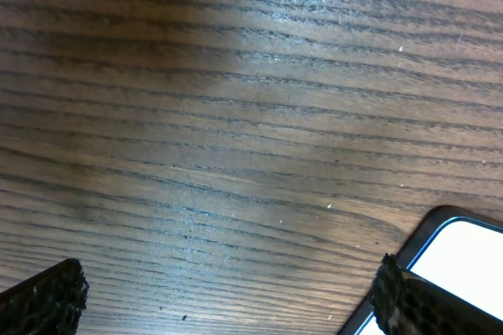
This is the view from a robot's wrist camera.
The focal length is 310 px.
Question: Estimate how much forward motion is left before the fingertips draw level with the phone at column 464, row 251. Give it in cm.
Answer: Around 2.7 cm forward.

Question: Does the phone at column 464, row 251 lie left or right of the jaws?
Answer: Right for the phone at column 464, row 251.

